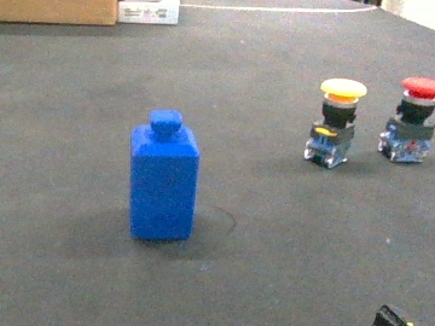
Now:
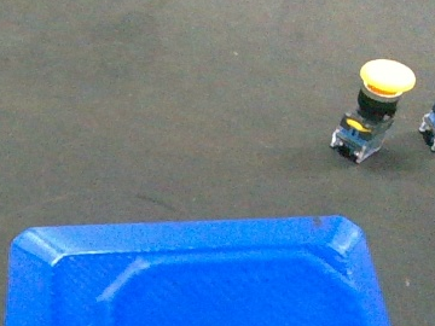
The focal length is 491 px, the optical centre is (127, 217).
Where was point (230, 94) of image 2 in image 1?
[213, 129]
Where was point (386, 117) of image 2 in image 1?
[348, 125]
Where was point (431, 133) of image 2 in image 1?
[388, 147]
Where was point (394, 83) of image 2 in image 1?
[351, 90]
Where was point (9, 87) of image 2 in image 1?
[18, 123]
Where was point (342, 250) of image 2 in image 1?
moved
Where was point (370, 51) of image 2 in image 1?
hidden
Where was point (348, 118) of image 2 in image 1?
[316, 127]
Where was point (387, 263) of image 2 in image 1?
[366, 228]
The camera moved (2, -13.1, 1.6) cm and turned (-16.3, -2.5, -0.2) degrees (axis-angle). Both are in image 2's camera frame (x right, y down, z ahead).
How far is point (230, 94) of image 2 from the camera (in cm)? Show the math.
Match in image 1: (213, 129)
Lens distortion: small
With the camera's turn undone = (213, 129) rotated by (16.3, 2.5, 0.2) degrees = (246, -29)
Parallax in y = -29 - 94 = -123 px
Pixels from centre = -29 - 217 = -246 px
Depth = (focal length * move down - pixels from centre * move ahead) / parallax = (491 * (-13.1) - (-246) * 1.6) / (-123) = (-6432.1 - (-393.6)) / (-123) = -6038.5 / (-123) = 49.1 cm
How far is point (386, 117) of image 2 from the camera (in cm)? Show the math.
Match in image 1: (348, 125)
Lens distortion: small
With the camera's turn undone = (348, 125) rotated by (16.3, 2.5, 0.2) degrees = (400, -35)
Parallax in y = -35 - 117 = -152 px
Pixels from centre = -35 - 217 = -252 px
Depth = (focal length * move down - pixels from centre * move ahead) / parallax = (491 * (-13.1) - (-252) * 1.6) / (-152) = (-6432.1 - (-403.2)) / (-152) = -6028.9 / (-152) = 39.7 cm
